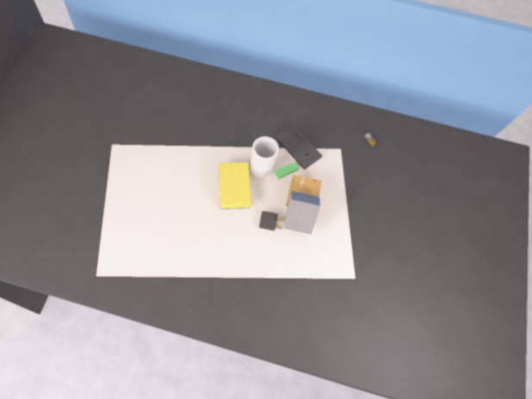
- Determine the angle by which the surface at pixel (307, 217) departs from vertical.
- 39 degrees
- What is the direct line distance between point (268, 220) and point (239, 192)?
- 9.9 centimetres
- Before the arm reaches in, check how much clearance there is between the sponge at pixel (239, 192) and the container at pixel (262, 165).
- 0.8 centimetres
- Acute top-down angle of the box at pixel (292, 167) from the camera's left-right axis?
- 29 degrees
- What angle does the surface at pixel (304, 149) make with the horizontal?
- 2 degrees
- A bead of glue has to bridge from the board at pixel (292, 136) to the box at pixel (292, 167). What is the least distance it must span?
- 1.2 centimetres
